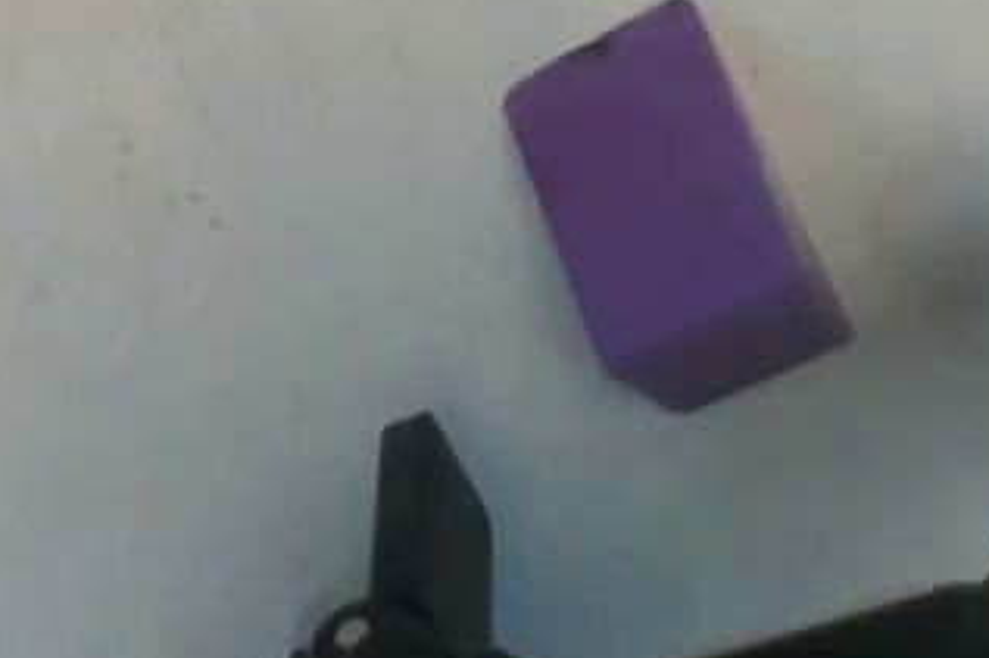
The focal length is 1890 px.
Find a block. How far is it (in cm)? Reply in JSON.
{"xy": [669, 204], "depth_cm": 24.5}
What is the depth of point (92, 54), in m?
0.26
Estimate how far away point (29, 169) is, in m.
0.27
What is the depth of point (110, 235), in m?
0.27
